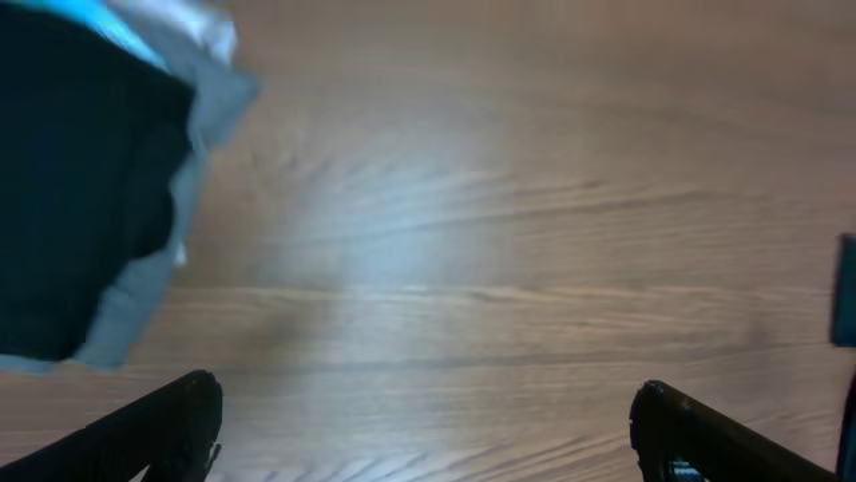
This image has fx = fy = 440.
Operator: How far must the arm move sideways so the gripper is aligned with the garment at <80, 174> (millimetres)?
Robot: Close to 202 mm to the left.
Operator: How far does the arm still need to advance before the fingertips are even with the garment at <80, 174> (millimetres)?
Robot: 170 mm in the pointing direction.
